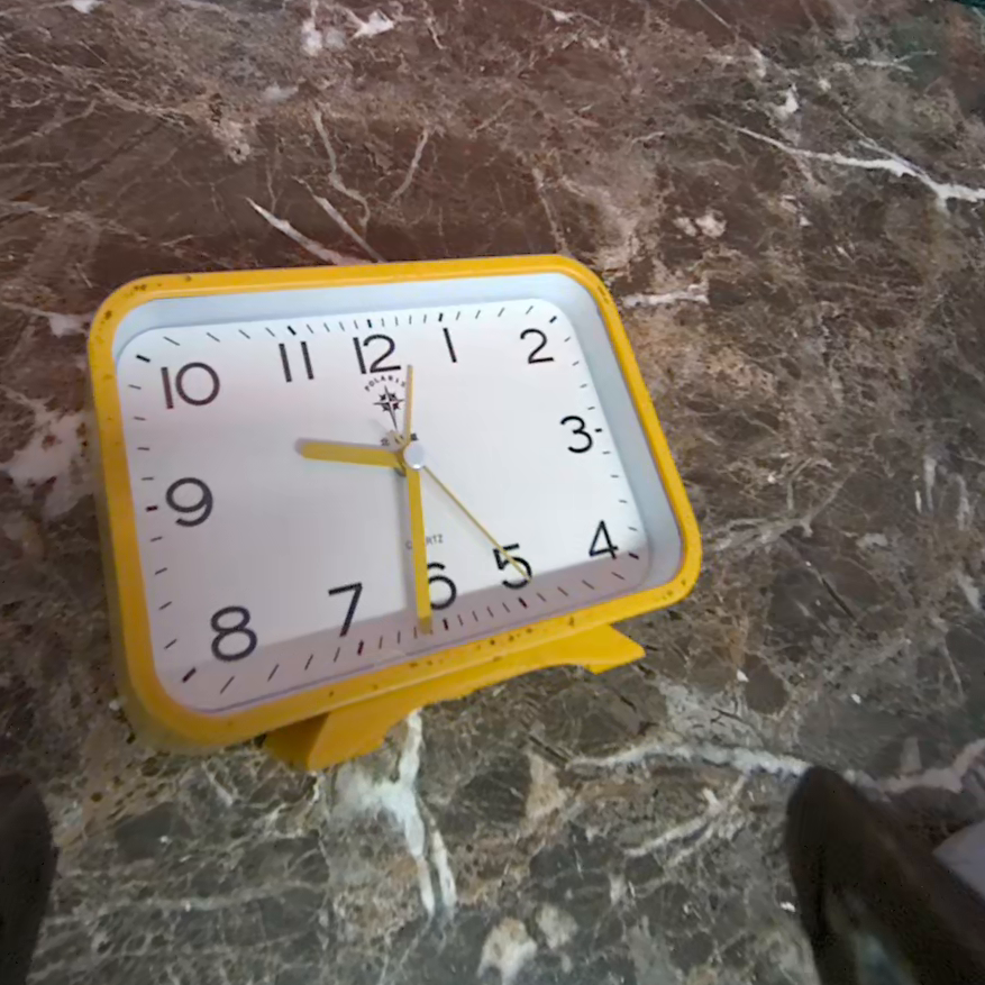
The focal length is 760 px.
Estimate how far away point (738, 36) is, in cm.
38.9
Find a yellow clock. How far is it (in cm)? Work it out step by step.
Position in the image: (392, 486)
Edges: (379, 267), (416, 706)
Span in the image = sqrt((416 - 379)^2 + (706 - 267)^2) = 441 px
Real span: about 10.2 cm
Depth = focal length * real span / span in the image = 760 * 10.2 / 441 = 17.6 cm
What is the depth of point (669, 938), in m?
0.200
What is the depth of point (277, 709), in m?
0.149
